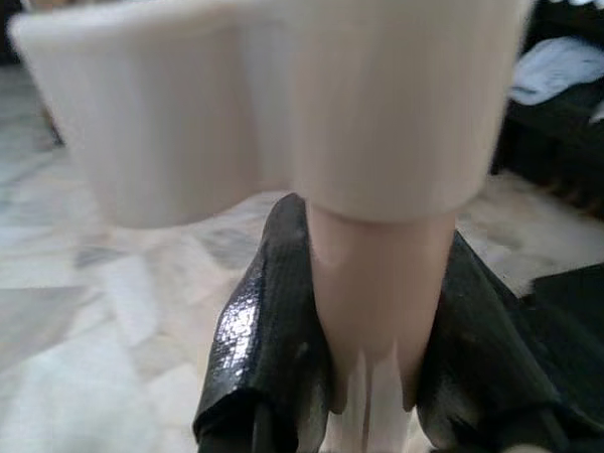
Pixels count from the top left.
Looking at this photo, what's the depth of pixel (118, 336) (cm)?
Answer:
approximately 100 cm
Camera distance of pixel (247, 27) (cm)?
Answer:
approximately 7 cm
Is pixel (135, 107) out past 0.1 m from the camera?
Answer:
no
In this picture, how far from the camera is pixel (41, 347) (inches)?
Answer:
approximately 39 in
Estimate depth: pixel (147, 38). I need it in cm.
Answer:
approximately 6 cm
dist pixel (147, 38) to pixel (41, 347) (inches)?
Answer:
approximately 45 in
